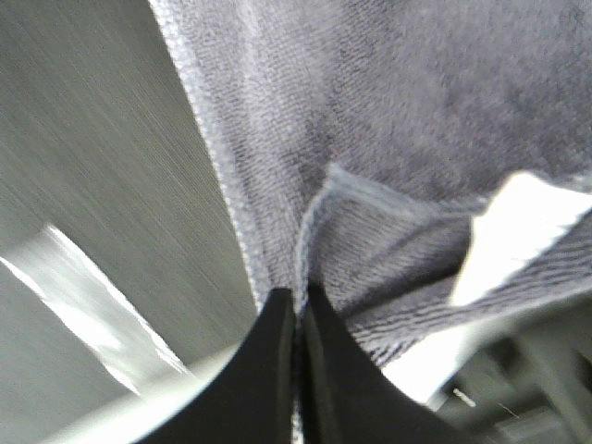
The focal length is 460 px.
the spot at pixel (88, 309) minus the spot at pixel (66, 48) depth = 6.4 cm.
the spot at pixel (93, 193) or the spot at pixel (360, 374) nearer camera = The spot at pixel (360, 374).
the spot at pixel (402, 395) depth = 7.2 cm.
distance the spot at pixel (93, 193) to the spot at pixel (171, 118) = 5.9 cm.
distance from the spot at pixel (349, 376) to the spot at pixel (402, 395) = 0.9 cm.
the spot at pixel (88, 309) → the spot at pixel (66, 48) length = 14.7 cm.
farther one between the spot at pixel (349, 376) and the spot at pixel (171, 118) = The spot at pixel (171, 118).
